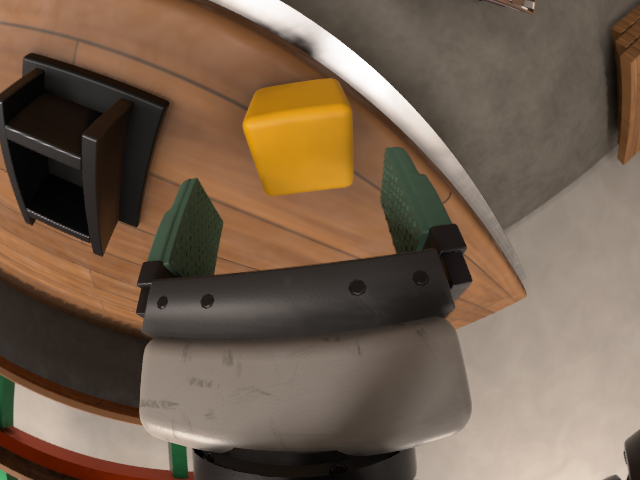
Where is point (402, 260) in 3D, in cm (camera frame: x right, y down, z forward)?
(2.3, 0.6, 6.7)

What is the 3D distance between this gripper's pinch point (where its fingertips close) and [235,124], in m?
0.083

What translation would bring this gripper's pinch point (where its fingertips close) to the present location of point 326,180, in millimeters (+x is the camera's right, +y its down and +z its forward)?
(18, -8, 18)

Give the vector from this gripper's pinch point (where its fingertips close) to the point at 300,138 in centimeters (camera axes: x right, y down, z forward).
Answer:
(0.4, -2.5, -0.7)

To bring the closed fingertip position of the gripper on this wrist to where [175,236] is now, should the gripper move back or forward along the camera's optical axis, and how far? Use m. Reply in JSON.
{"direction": "back", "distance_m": 0.036}

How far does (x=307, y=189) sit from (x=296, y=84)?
6.9 cm

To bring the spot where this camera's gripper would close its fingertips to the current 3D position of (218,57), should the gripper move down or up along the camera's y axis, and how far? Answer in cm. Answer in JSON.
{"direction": "up", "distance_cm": 8.9}

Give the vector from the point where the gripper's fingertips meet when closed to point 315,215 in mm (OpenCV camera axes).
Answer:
(9, 3, 127)

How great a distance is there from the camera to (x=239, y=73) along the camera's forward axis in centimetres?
13.1

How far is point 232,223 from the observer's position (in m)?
0.254

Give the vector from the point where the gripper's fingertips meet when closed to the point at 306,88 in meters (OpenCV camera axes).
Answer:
(0.006, -0.062, 0.000)

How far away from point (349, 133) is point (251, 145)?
0.171 ft

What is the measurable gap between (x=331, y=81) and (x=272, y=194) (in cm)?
8.1

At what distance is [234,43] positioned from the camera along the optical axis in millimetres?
113

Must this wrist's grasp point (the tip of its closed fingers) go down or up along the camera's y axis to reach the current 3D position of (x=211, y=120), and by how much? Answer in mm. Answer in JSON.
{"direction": "up", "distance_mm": 61}

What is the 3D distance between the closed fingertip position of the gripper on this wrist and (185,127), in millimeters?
110

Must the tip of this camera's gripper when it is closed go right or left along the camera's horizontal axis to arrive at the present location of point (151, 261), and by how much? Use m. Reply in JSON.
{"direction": "left", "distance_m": 0.054}

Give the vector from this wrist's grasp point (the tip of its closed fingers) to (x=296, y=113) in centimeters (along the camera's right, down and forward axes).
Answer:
(0.3, -3.4, -1.7)

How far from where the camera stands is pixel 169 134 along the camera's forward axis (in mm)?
158

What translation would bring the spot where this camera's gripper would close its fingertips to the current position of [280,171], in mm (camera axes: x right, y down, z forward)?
(-9, -12, 10)
